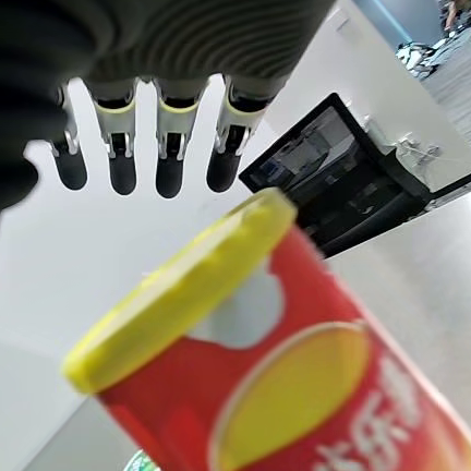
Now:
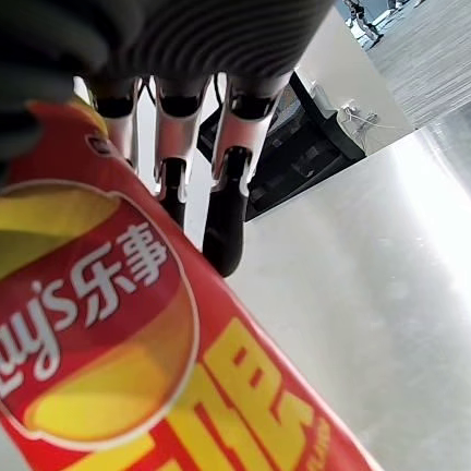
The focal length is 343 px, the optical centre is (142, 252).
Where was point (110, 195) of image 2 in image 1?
moved
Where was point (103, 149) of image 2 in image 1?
moved
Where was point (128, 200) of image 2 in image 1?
moved
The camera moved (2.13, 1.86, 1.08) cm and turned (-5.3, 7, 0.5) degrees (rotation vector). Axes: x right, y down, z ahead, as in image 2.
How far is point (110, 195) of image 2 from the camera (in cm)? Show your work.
Match in image 1: it moved, so can't triangulate
Estimated depth ≈ 7.8 cm
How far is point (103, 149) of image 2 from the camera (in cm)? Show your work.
Match in image 1: it moved, so can't triangulate
Estimated depth ≈ 8.6 cm
